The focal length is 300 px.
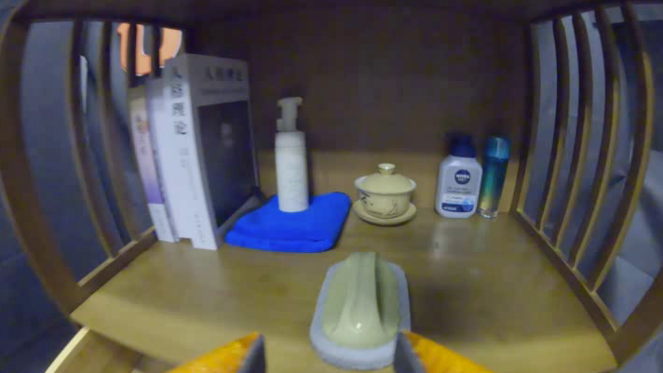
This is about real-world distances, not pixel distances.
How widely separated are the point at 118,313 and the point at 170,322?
0.224 ft

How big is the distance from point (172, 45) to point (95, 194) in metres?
0.29

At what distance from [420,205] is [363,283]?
0.940 ft

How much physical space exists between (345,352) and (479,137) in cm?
37.3

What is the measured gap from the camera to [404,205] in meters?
0.39

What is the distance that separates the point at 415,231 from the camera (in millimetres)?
379

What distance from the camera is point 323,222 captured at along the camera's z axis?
37.2cm

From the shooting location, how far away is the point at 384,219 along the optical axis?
38.7 centimetres

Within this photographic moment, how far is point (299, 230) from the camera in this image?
0.35 metres

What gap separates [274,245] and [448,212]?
0.826 ft

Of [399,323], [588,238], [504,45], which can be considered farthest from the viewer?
[504,45]

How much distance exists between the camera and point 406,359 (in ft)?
0.36

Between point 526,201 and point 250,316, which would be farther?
point 526,201

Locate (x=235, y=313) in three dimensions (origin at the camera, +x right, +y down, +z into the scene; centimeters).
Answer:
(-8.6, 12.5, 23.2)

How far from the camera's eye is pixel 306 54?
39.6 cm

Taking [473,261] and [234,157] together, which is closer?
[473,261]

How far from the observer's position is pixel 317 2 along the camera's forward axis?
0.34 meters

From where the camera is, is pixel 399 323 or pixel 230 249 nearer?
pixel 399 323

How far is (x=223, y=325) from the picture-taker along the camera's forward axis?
8.47 inches

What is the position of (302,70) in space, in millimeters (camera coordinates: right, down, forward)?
(-43, -196, 406)

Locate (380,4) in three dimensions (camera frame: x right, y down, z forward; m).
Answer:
(0.065, -0.297, 0.338)

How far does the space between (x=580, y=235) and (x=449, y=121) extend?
253mm

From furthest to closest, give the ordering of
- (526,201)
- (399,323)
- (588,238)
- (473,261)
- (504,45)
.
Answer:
(526,201)
(504,45)
(473,261)
(588,238)
(399,323)
